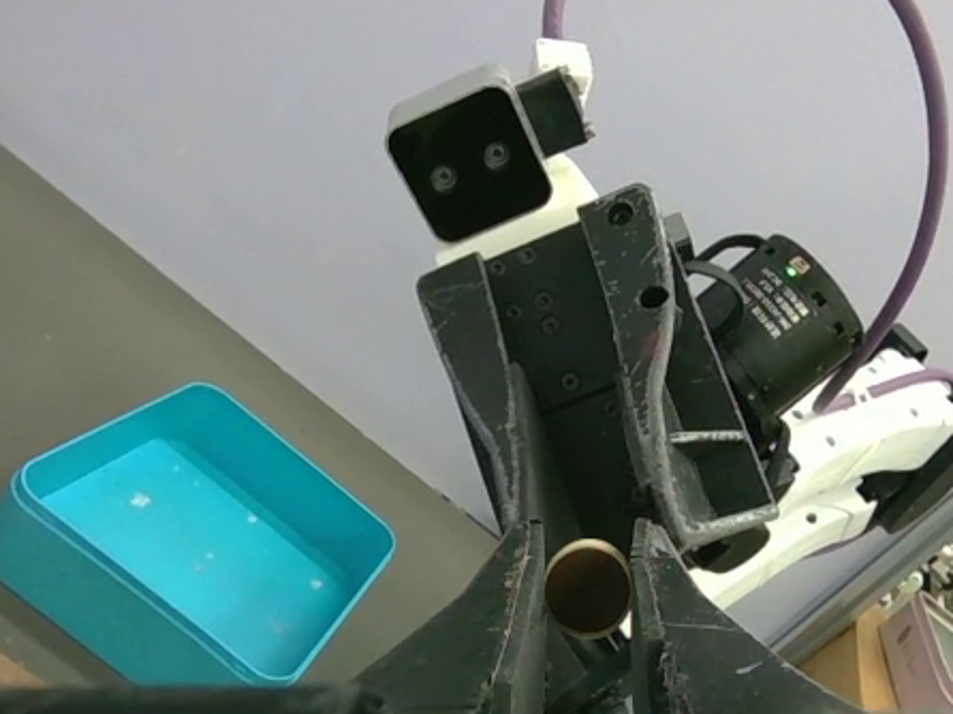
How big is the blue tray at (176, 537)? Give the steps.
True size: about 20.1 cm
Opposite edges: (62, 447), (319, 648)
Size in the image = sqrt((319 - 62)^2 + (648 - 447)^2) = 326 px
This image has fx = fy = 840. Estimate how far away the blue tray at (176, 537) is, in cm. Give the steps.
Depth = focal length * true size / size in the image = 840 * 20.1 / 326 = 51.8 cm
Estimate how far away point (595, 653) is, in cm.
50.3
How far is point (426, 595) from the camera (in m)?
0.679
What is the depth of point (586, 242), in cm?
24.1
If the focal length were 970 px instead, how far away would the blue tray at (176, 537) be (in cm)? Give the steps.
Depth = focal length * true size / size in the image = 970 * 20.1 / 326 = 59.8 cm
